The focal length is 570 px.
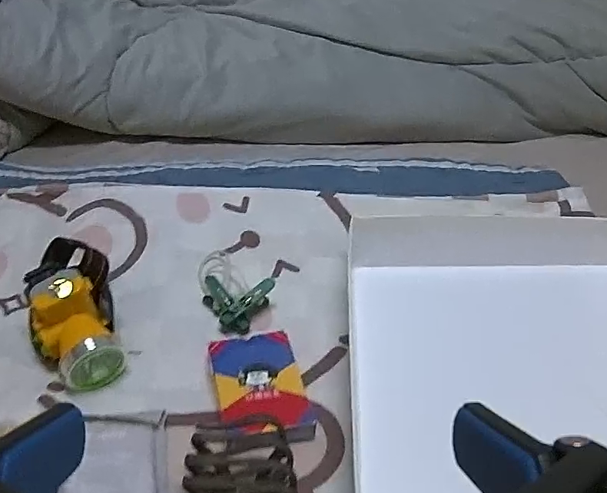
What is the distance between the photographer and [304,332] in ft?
1.44

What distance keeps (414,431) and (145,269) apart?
264 mm

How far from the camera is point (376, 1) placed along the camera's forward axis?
721 mm

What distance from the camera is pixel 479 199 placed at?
1.830 feet

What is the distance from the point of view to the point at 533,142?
71.1 centimetres

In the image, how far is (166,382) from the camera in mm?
396

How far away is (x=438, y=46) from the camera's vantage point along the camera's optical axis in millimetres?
693

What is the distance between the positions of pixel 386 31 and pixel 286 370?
0.49 meters

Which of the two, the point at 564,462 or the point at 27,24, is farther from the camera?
the point at 27,24

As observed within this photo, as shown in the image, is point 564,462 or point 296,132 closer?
point 564,462

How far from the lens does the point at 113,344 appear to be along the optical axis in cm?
37.6

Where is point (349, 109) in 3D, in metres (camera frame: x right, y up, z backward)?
(0.057, 0.167, -0.685)

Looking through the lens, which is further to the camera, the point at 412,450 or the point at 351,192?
the point at 351,192

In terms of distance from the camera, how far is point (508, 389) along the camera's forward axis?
1.258ft

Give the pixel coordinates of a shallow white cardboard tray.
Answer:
(530, 348)

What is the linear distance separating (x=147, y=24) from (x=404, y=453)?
2.077ft

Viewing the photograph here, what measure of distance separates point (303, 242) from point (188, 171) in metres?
0.17

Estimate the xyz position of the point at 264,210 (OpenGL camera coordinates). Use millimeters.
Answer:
(-36, 33, -529)
